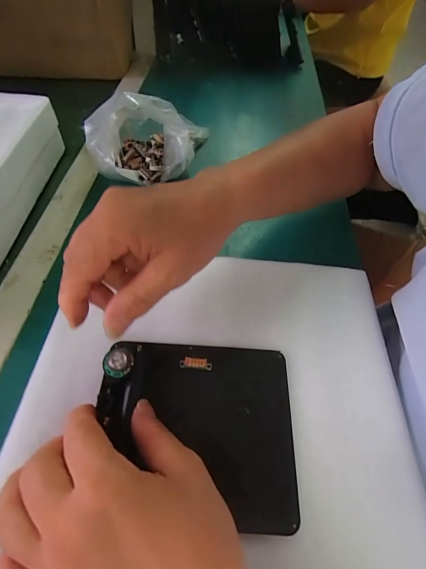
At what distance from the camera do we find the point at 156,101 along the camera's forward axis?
1.114ft

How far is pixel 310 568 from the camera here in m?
0.186

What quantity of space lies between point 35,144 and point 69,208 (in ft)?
0.279

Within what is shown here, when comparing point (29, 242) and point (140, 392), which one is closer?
point (140, 392)

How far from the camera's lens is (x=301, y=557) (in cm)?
18.8

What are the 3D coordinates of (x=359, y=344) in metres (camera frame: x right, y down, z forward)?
(0.122, 0.049, 0.264)

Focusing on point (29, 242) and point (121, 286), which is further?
point (29, 242)

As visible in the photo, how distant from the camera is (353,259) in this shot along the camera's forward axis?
0.543m

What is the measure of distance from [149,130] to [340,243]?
1.167 feet

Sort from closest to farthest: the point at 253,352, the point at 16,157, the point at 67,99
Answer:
the point at 253,352 → the point at 16,157 → the point at 67,99

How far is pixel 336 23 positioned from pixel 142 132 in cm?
80.5

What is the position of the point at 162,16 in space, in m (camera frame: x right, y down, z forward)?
(-0.088, -0.466, 0.531)

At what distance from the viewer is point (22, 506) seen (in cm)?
15.1

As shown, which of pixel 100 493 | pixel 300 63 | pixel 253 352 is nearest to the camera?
pixel 100 493

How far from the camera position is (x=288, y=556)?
7.30 inches

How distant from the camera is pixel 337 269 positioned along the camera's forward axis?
29.9 centimetres

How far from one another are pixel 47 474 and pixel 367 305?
0.870ft

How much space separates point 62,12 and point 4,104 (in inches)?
7.78

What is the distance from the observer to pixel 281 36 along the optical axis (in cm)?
62.6

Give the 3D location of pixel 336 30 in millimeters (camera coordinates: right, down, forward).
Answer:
(349, -715, 868)

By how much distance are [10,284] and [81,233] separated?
15.1cm

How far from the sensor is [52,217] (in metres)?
0.337

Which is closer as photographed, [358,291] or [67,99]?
[358,291]
